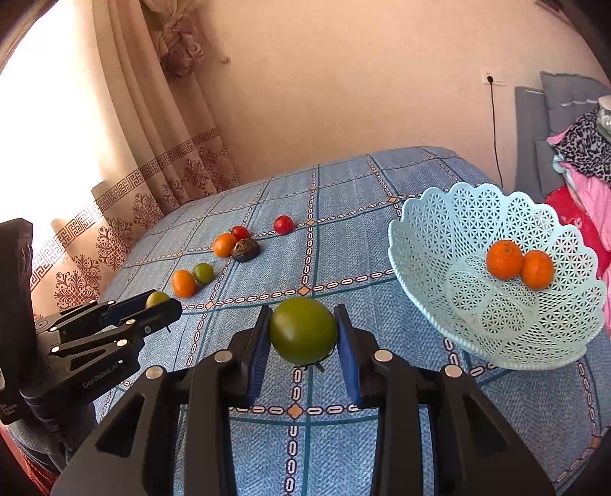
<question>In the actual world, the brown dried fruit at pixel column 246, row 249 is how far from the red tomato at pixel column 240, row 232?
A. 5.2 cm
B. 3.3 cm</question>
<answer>A. 5.2 cm</answer>
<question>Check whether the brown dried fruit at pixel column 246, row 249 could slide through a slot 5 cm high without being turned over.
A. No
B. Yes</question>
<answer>B. Yes</answer>
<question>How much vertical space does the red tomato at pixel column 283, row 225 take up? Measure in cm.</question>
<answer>2.0 cm.</answer>
